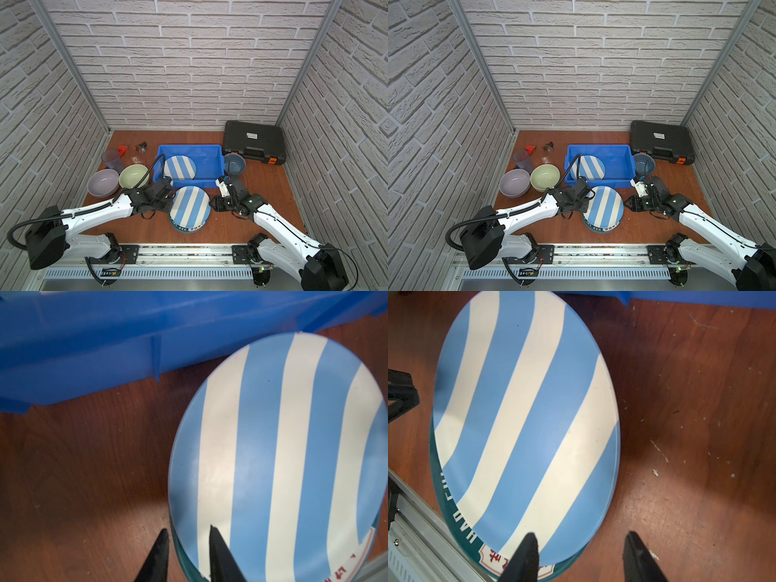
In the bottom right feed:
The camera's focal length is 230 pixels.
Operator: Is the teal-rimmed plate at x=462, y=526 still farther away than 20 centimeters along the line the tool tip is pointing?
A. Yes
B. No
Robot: B. No
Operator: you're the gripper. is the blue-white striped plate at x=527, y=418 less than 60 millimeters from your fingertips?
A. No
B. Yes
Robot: A. No
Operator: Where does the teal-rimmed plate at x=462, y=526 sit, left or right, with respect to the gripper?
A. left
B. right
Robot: A. left
